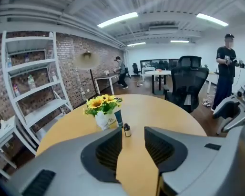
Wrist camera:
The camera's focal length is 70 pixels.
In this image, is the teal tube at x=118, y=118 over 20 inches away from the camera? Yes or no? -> no
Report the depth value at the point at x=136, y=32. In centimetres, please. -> 289.2 centimetres
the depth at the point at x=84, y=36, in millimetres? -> 2007 millimetres
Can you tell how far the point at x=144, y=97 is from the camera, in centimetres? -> 69.5 centimetres
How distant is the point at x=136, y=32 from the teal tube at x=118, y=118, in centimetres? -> 442.3 centimetres
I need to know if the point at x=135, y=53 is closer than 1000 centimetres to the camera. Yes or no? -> yes
